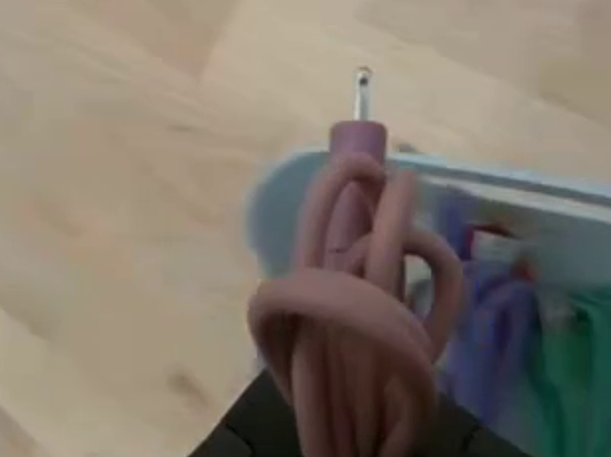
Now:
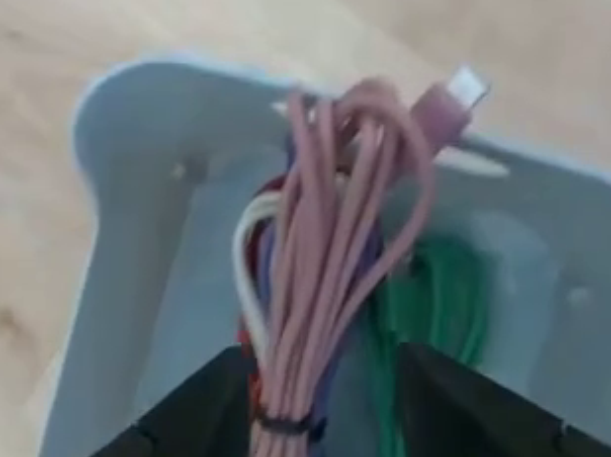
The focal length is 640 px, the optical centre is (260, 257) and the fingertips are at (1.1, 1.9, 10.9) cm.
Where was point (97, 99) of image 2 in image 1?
[269, 190]
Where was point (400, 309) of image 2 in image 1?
[560, 362]
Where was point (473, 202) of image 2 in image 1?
out of view
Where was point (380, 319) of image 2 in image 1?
[539, 372]
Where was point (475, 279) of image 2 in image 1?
out of view
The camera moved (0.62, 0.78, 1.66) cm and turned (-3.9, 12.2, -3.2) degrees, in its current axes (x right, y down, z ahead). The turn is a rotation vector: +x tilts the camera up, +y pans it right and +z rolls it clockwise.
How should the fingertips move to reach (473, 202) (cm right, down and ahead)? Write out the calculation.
Same point in image 1: out of view, so can't triangulate
Depth ≈ 17.6 cm
Right of the camera = (x - centre x) × depth / focal length = (473 - 260) × 17.6 / 640 = 5.9 cm
Down from the camera = (y - centre y) × depth / focal length = (202 - 257) × 17.6 / 640 = -1.5 cm
From the fingertips = (right, down, depth) - fingertips = (5.9, -1.5, 17.6) - (1.1, 1.9, 10.9) = (4.8, -3.4, 6.7) cm
Between the fingers? no
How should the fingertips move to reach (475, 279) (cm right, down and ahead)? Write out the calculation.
Same point in image 1: out of view, so can't triangulate
Depth ≈ 19.1 cm
Right of the camera = (x - centre x) × depth / focal length = (475 - 260) × 19.1 / 640 = 6.4 cm
Down from the camera = (y - centre y) × depth / focal length = (279 - 257) × 19.1 / 640 = 0.7 cm
From the fingertips = (right, down, depth) - fingertips = (6.4, 0.7, 19.1) - (1.1, 1.9, 10.9) = (5.3, -1.2, 8.2) cm
Between the fingers? no
